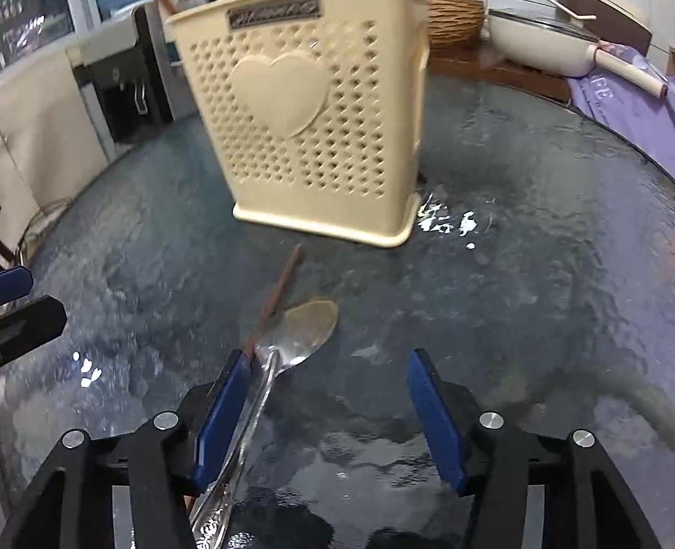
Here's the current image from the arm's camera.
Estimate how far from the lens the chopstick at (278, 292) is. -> 19.6 centimetres
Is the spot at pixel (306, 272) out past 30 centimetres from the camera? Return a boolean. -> false
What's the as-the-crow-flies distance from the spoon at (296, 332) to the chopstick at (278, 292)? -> 3.2 centimetres
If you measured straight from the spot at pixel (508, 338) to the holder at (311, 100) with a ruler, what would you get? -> 16.0 centimetres
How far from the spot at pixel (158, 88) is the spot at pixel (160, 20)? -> 19.3 centimetres
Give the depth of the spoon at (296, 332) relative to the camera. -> 17.5 centimetres
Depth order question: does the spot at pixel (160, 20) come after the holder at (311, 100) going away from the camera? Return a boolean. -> true
